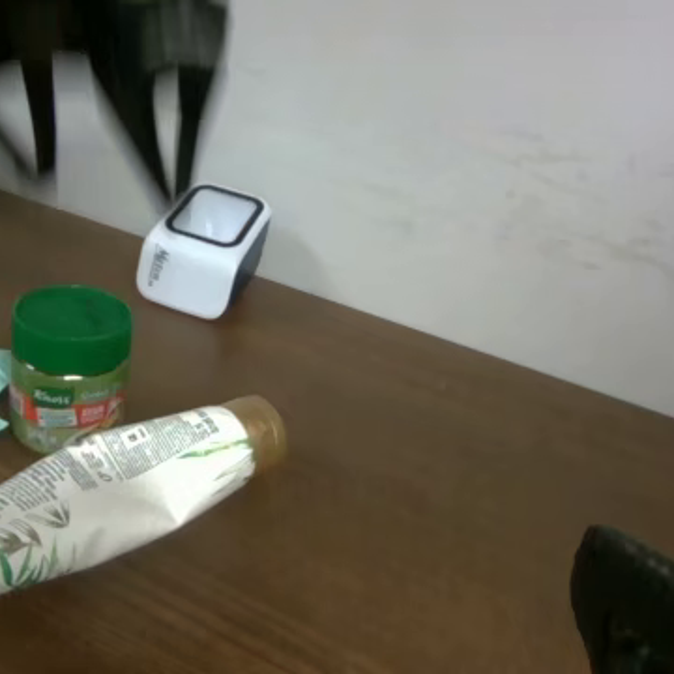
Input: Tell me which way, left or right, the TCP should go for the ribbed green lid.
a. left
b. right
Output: a
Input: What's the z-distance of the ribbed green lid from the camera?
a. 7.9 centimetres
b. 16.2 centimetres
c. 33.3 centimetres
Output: c
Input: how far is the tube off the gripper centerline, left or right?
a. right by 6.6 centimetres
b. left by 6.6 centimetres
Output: b
